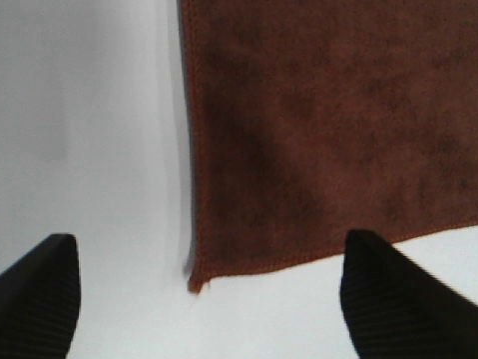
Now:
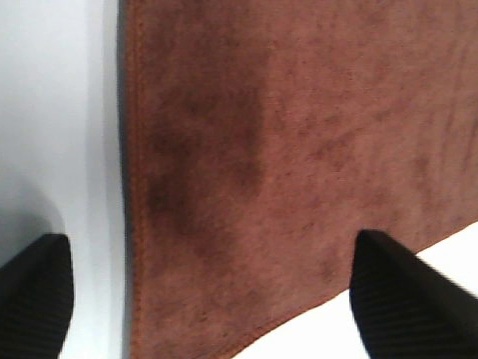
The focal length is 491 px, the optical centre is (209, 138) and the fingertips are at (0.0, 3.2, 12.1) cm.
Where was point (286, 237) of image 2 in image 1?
[341, 165]
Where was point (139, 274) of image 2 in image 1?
[200, 168]
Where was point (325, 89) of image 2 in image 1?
[370, 31]
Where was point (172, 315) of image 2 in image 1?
[232, 211]
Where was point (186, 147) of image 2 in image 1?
[235, 67]
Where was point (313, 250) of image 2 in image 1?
[373, 185]
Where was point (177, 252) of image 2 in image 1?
[232, 154]
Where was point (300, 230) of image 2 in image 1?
[357, 162]
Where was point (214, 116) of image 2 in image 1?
[258, 44]
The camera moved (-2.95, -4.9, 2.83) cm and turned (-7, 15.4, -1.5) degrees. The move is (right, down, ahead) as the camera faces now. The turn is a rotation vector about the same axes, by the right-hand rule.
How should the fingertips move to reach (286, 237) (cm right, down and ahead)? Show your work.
In image 1: (341, 165)
Lens distortion: small
Corrected for the turn = (341, 165) rotated by (7, -15.4, 1.5) degrees = (206, 106)
Parallax in y = 106 − 237 = -131 px
Pixels from centre = 106 − 138 = -32 px
Depth = (focal length × move down − pixels from centre × move ahead) / parallax = (491 × (-4.9) − (-32) × 2.83) / (-131) = (-2405.9 − (-90.56)) / (-131) = -2315.34 / (-131) = 17.7 cm
Right of the camera = (x − centre x) × depth / focal length = (286 − 209) × 17.7 / 491 = 2.8 cm
Down from the camera = (y − centre y) × depth / focal length = (237 − 138) × 17.7 / 491 = 3.6 cm
Offset = (right, down, depth) − fingertips = (2.8, 3.6, 17.7) − (0.0, 3.2, 12.1) = (2.8, 0.4, 5.6) cm
Between the fingers? no
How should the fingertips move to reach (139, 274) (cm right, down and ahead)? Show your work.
In image 1: (200, 168)
Lens distortion: small
Corrected for the turn = (200, 168) rotated by (7, -15.4, 1.5) degrees = (64, 106)
Parallax in y = 106 − 274 = -168 px
Pixels from centre = 106 − 138 = -32 px
Depth = (focal length × move down − pixels from centre × move ahead) / parallax = (491 × (-4.9) − (-32) × 2.83) / (-168) = (-2405.9 − (-90.56)) / (-168) = -2315.34 / (-168) = 13.8 cm
Right of the camera = (x − centre x) × depth / focal length = (139 − 209) × 13.8 / 491 = -2.0 cm
Down from the camera = (y − centre y) × depth / focal length = (274 − 138) × 13.8 / 491 = 3.8 cm
Offset = (right, down, depth) − fingertips = (-2.0, 3.8, 13.8) − (0.0, 3.2, 12.1) = (-2.0, 0.6, 1.7) cm
Between the fingers? maybe
